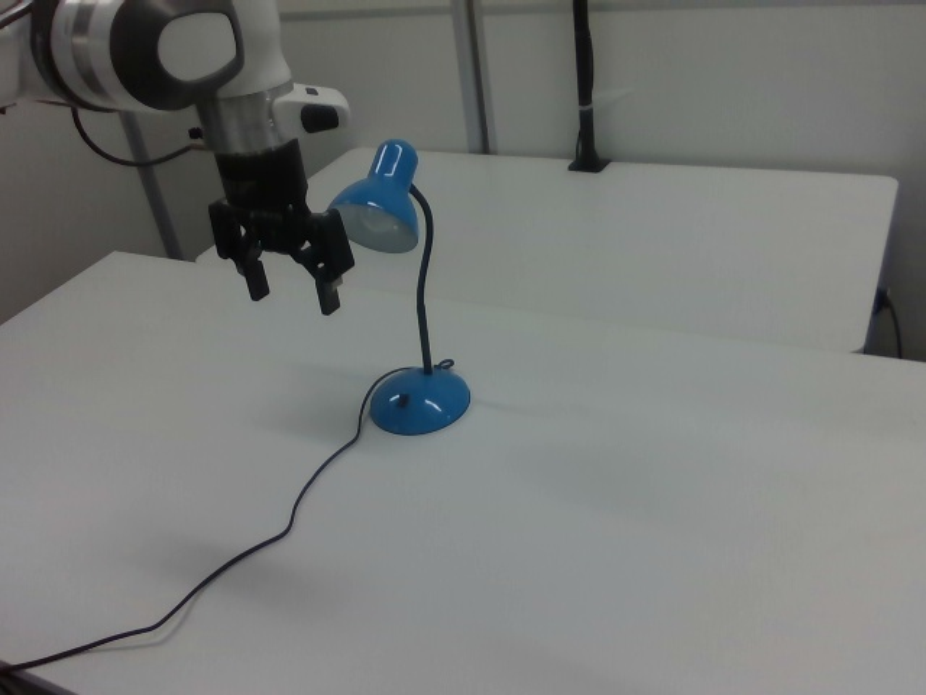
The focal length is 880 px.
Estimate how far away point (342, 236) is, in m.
0.808
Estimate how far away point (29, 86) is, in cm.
69.0
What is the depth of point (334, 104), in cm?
76.3
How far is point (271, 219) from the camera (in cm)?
81.5
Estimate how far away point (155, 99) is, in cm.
65.6
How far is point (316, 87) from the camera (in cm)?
79.7
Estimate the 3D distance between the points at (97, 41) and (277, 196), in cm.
19.8
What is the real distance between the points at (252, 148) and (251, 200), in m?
0.050
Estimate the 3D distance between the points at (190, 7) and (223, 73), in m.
0.055
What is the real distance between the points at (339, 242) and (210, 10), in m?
0.227
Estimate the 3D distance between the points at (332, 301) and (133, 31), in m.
0.299
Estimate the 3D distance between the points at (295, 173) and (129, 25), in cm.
20.0
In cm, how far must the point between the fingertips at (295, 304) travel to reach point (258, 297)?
4.4
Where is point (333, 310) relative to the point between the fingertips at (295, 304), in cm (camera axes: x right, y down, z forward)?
4.3, 0.7, -3.4
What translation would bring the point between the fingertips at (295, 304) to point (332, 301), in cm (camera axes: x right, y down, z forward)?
4.2, -0.1, -3.9
